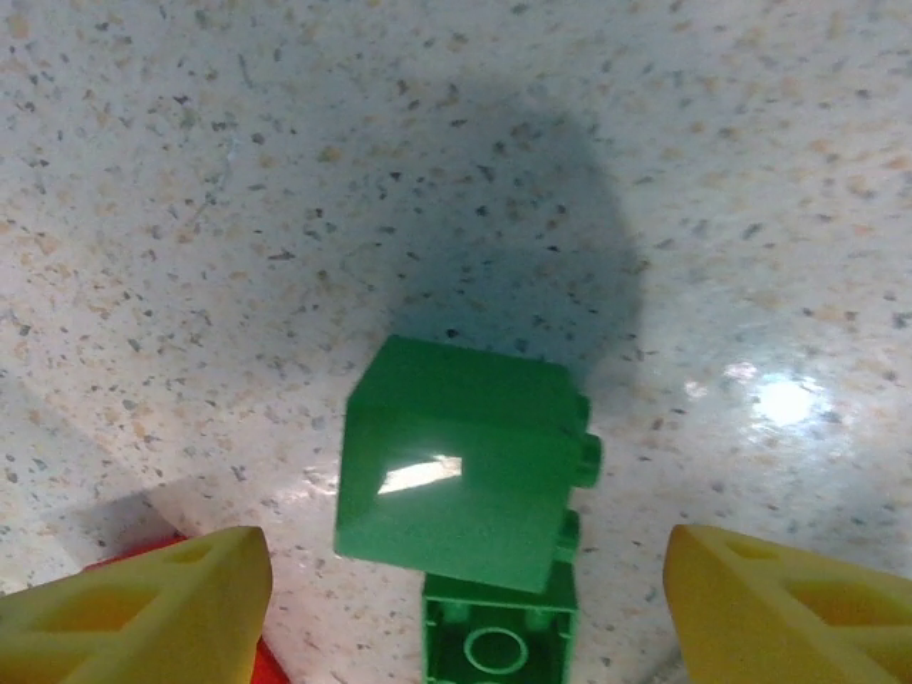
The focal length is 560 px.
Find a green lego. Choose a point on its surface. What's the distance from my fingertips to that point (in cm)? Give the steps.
Where the fingertips would meet: at (466, 555), depth ≈ 9.3 cm
Green lego: at (466, 449), depth ≈ 9.1 cm
Forward = object depth − fingertip depth = 9.1 − 9.3 = -0.2 cm
Right of the fingertips ≈ 0.0 cm
Down from the fingertips ≈ -1.8 cm
Distance = √(forward² + right² + down²) = √((-0.2)² + 0.0² + (-1.8)²) = 1.8 cm
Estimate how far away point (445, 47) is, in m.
0.098
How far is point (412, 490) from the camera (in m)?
0.094
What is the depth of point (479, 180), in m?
0.105
